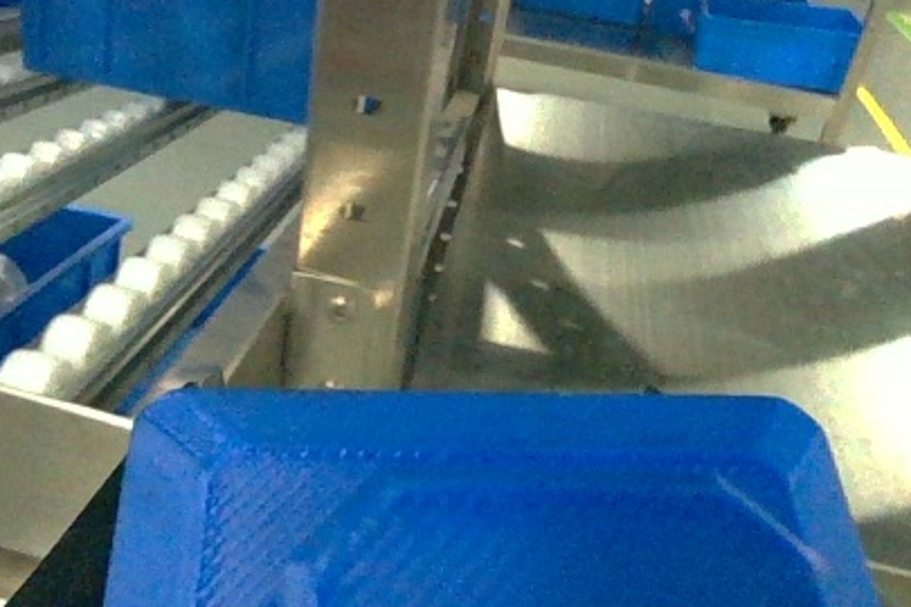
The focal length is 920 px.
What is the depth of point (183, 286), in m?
0.496
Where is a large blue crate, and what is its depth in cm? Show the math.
Position in the image: (345, 565)
Endpoints: (111, 565), (864, 565)
Size in pixels = 864 - 111 = 753 px
True size ≈ 5.7 cm
Distance = focal length * true size / size in pixels = 920 * 5.7 / 753 = 7.0 cm
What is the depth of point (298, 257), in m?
0.415
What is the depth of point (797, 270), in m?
0.724
